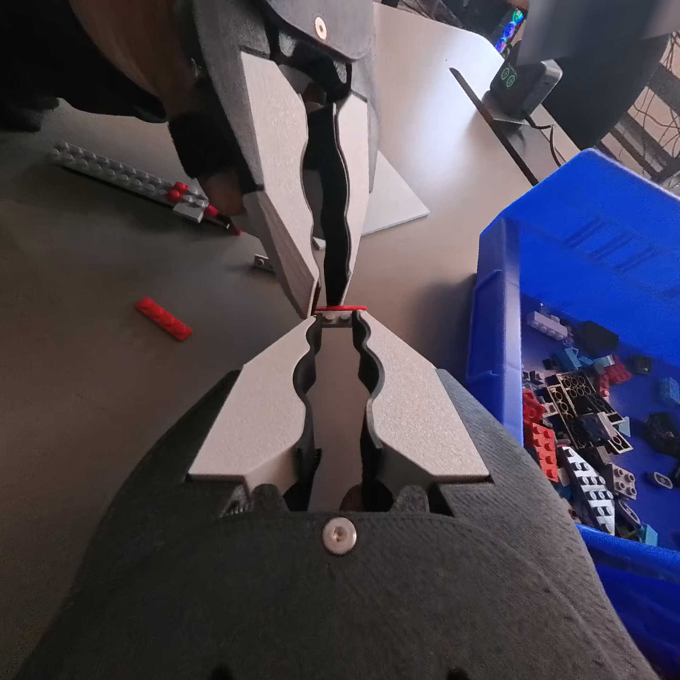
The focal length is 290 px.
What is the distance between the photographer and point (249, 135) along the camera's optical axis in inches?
3.94

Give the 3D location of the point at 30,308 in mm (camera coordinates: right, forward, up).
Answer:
(-156, 144, 16)

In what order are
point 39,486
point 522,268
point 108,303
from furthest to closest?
point 522,268
point 108,303
point 39,486

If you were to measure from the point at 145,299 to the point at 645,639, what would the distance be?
268mm

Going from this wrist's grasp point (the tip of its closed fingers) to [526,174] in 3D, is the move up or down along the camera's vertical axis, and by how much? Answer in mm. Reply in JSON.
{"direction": "up", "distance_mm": 203}

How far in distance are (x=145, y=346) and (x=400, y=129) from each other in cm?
33.7

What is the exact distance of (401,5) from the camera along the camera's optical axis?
9.360 ft

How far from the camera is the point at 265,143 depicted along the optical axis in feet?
0.34

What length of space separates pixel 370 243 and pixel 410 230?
47 mm

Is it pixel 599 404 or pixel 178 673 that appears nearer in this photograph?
pixel 178 673

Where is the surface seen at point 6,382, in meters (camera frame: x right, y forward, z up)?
(-0.151, 0.129, -0.019)

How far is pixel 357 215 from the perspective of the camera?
0.15m

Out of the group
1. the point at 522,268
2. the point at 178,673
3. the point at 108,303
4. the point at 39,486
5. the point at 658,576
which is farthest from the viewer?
the point at 522,268

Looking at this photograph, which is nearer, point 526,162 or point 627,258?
point 627,258

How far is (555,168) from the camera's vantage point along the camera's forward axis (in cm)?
39.4

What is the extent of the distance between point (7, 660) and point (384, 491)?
0.497 feet

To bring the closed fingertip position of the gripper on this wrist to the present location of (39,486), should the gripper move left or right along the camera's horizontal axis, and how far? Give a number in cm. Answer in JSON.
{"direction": "left", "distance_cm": 12.3}

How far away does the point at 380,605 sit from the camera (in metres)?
0.04

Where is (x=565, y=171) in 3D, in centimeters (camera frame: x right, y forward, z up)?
(14.4, 18.3, 10.8)

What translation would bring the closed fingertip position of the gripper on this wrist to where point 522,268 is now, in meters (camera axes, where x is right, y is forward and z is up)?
(0.155, 0.086, 0.045)

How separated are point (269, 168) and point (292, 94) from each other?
0.03 metres

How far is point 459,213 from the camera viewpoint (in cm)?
28.6

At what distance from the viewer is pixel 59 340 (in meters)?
0.14

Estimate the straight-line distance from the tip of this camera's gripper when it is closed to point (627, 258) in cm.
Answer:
22.7

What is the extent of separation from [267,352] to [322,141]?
104 mm

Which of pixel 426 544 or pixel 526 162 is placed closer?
pixel 426 544

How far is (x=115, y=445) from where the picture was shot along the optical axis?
131mm
